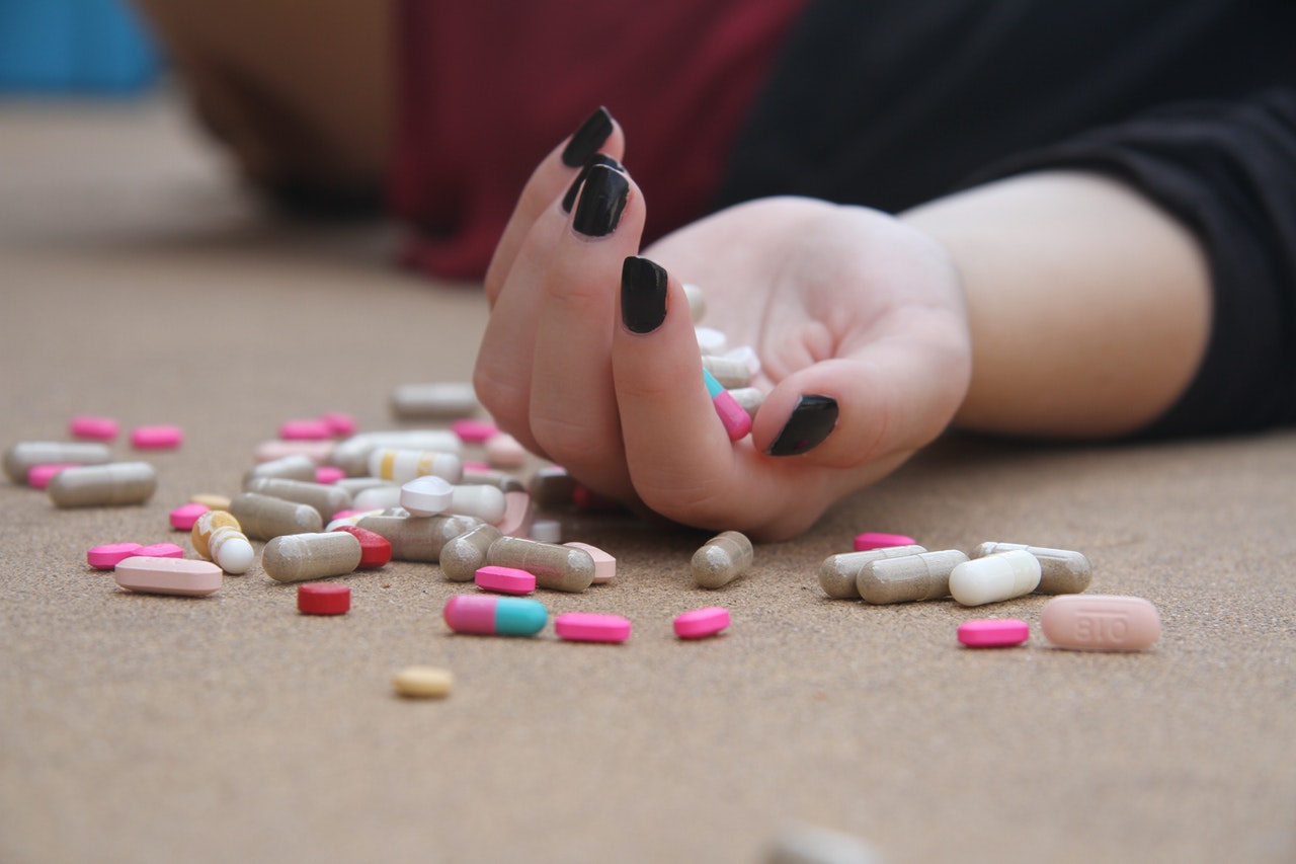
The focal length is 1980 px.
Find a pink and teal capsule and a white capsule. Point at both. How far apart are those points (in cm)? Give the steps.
Pink and teal capsule: pixel (495, 615), depth ≈ 30.9 cm
White capsule: pixel (994, 577), depth ≈ 32.9 cm
Gap in the image plane ≈ 8.1 cm
Depth gap = 32.9 − 30.9 = 2.0 cm
Straight-line distance = √(gap in the image plane² + depth gap²) = √(8.1² + 2.0²) = 8.3 cm
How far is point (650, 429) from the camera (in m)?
0.327
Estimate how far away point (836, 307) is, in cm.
36.5
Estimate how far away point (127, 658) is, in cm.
29.6
